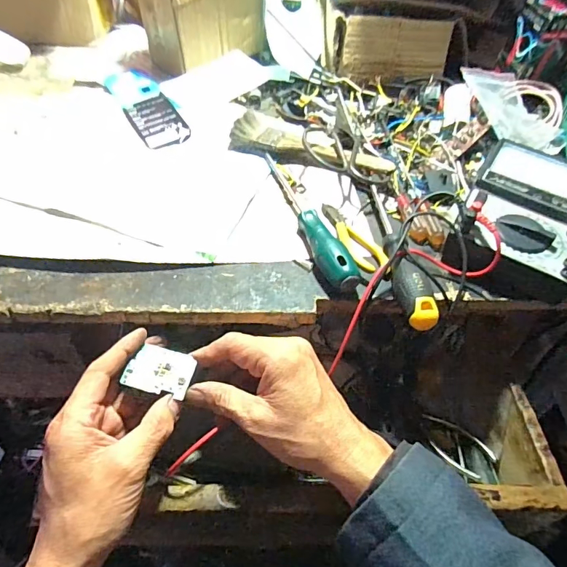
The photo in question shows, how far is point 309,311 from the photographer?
36.3 cm

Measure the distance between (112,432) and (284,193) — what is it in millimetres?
276

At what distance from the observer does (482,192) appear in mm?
414

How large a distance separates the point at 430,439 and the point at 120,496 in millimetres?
315

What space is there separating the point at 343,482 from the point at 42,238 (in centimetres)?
32.7

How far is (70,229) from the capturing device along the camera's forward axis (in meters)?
0.397

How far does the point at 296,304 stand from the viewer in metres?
0.365

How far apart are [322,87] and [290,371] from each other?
0.457m

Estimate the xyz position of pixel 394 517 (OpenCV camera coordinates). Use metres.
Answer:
(0.071, 0.150, 0.285)

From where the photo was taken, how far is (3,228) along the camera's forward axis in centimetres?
39.4

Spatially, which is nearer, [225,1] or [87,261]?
[87,261]

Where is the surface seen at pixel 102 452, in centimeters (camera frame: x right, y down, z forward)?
(-12.1, 11.2, 29.1)

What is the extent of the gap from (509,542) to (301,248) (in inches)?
10.48

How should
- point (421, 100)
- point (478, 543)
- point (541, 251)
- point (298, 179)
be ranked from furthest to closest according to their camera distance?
point (421, 100) > point (298, 179) > point (541, 251) > point (478, 543)

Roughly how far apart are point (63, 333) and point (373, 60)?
0.502 metres

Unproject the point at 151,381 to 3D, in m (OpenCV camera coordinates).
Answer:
(-0.101, 0.074, 0.332)

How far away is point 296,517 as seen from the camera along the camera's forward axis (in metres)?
0.516

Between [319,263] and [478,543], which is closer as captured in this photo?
[478,543]

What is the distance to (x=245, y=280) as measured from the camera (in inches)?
14.87

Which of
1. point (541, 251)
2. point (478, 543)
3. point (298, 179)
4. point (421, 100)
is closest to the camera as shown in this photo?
point (478, 543)

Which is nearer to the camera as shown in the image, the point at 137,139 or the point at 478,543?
the point at 478,543

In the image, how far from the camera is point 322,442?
0.302 metres

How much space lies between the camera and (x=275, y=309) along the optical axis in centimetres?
36.0
